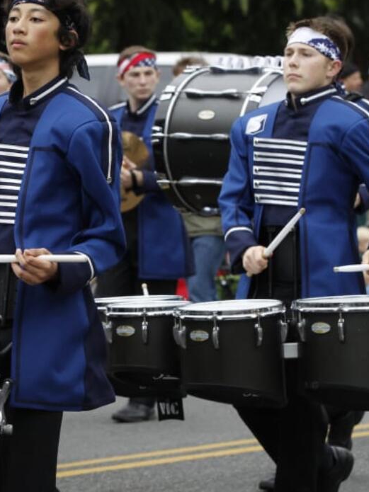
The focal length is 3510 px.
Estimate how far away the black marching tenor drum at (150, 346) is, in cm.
1326.1
